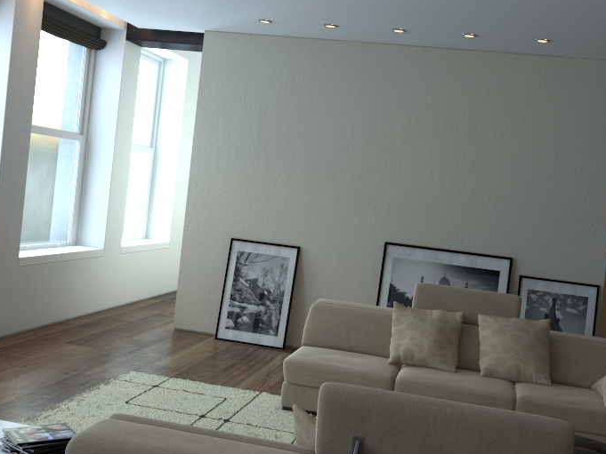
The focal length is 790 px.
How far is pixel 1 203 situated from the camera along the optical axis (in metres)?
6.55

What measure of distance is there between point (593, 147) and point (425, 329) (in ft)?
8.65

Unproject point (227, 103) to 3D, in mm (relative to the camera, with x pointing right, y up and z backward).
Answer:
(-743, 1217, -7776)

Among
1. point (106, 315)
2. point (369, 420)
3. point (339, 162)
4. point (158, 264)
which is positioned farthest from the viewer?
point (158, 264)

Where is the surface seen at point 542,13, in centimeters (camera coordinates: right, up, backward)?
(172, 154, -564)

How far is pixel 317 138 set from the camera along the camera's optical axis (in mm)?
7584

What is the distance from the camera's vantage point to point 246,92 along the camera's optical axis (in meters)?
7.73

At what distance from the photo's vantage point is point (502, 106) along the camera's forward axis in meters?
7.19

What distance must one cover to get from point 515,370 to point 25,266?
168 inches

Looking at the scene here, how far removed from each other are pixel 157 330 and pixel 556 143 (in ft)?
13.8

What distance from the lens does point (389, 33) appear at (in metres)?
6.93

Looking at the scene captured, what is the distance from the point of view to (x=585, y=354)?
5544 millimetres

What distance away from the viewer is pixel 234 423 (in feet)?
16.5

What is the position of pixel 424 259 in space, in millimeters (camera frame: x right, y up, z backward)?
(1130, -307, -7341)

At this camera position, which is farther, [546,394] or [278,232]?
[278,232]

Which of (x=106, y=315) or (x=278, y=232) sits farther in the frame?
(x=106, y=315)

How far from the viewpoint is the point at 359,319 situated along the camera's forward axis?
19.4ft

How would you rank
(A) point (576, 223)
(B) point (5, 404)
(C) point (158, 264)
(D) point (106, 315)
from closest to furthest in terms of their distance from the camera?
1. (B) point (5, 404)
2. (A) point (576, 223)
3. (D) point (106, 315)
4. (C) point (158, 264)

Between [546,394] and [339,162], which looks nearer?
[546,394]

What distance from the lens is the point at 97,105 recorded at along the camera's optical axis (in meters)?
8.40

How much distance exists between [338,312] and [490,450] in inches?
141

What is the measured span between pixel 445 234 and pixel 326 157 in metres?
1.35

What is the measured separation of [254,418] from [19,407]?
1470mm
